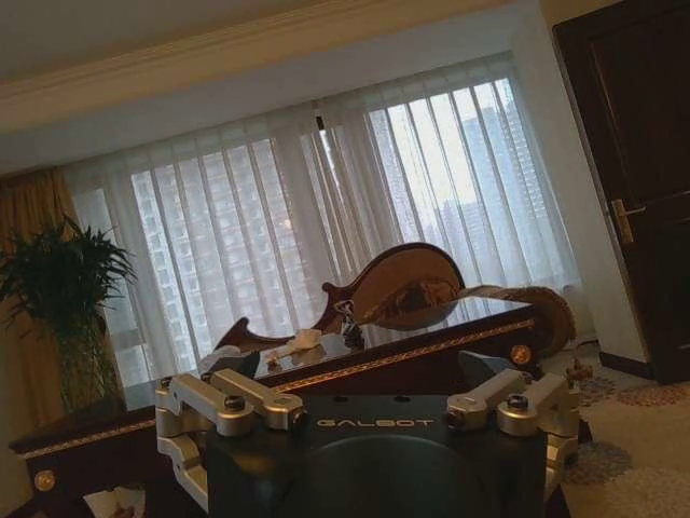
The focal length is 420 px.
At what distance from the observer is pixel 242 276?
319.7 cm

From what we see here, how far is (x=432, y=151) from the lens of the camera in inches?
128.96

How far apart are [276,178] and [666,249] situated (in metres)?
2.498

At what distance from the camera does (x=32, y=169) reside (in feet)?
9.727

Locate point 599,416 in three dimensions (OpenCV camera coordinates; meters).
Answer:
(1.278, 0.756, 2.058)

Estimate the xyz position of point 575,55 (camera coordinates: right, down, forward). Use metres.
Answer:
(1.255, -1.106, 2.232)

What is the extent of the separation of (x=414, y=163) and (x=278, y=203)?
1095mm

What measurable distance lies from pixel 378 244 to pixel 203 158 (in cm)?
150.5

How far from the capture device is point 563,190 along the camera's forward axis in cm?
264.1

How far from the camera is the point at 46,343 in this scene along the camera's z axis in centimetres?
299.3

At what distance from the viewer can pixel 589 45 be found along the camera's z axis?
2.219m

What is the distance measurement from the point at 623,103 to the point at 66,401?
344.2 centimetres

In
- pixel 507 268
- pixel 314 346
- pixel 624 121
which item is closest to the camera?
pixel 314 346

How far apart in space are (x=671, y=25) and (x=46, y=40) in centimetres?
312.8

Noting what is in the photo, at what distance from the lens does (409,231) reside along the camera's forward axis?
324.8 cm

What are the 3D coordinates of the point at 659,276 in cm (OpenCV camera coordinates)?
(165.4, 7.4, 216.7)

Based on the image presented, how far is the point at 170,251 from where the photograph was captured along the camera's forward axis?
3.199m

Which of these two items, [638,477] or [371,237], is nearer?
[638,477]

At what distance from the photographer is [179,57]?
2334 mm

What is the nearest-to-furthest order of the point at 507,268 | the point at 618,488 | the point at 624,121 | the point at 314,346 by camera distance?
the point at 314,346, the point at 618,488, the point at 624,121, the point at 507,268

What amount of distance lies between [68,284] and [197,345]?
104.8cm

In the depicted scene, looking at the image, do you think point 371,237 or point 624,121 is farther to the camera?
point 371,237

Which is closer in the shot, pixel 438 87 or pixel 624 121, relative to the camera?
pixel 624 121
